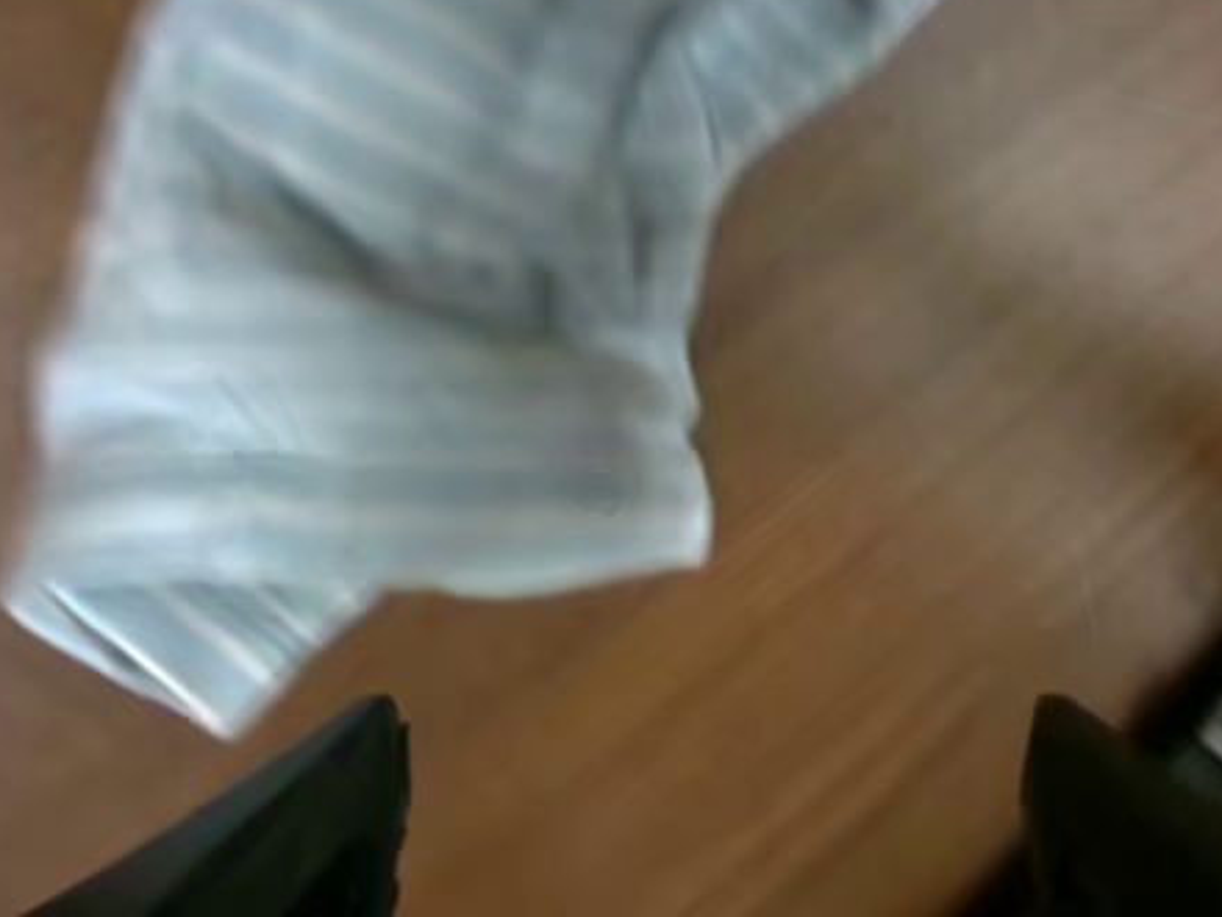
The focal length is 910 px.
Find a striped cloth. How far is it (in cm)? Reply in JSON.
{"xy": [454, 106], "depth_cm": 16.2}
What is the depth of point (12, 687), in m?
0.159
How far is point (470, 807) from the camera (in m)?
0.219
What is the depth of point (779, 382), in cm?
22.1
